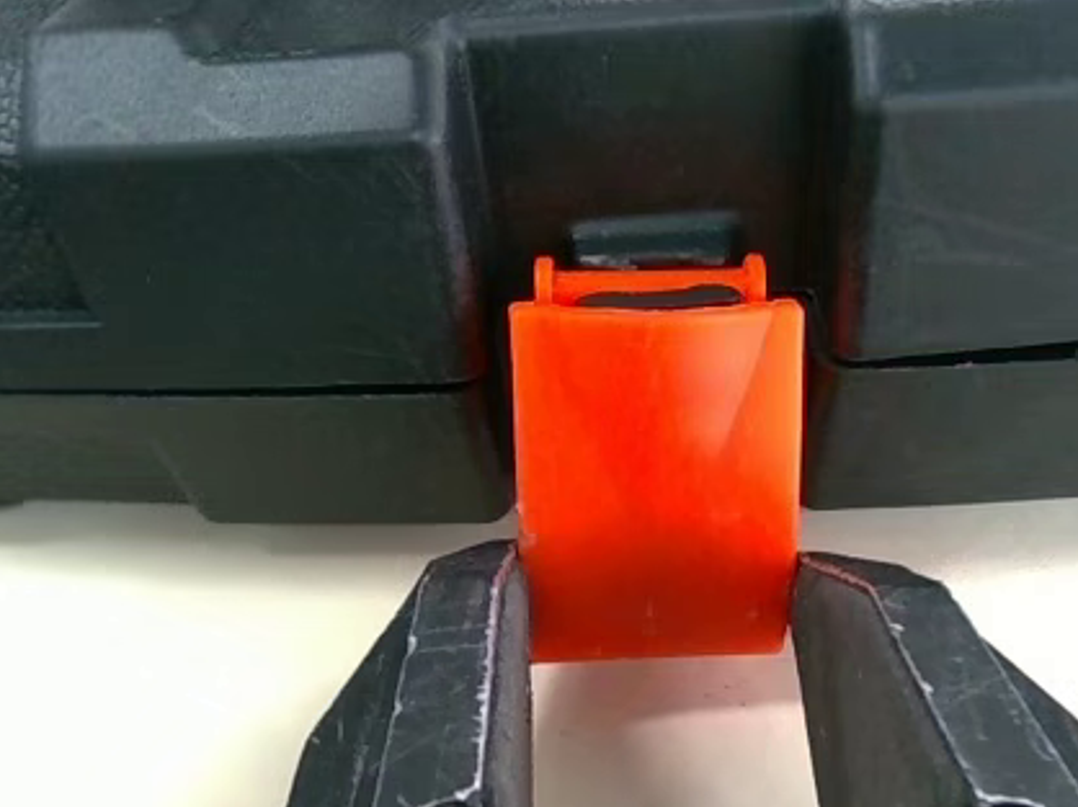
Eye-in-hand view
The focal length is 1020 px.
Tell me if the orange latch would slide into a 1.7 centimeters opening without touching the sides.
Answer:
No.
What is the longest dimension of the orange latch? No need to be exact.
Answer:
4 centimeters.
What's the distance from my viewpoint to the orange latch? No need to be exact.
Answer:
9 centimeters.
